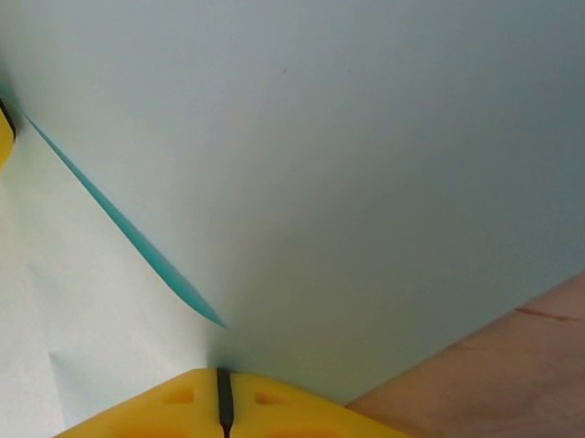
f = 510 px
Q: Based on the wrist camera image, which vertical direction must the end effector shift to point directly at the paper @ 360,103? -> Up
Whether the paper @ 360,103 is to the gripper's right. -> Yes
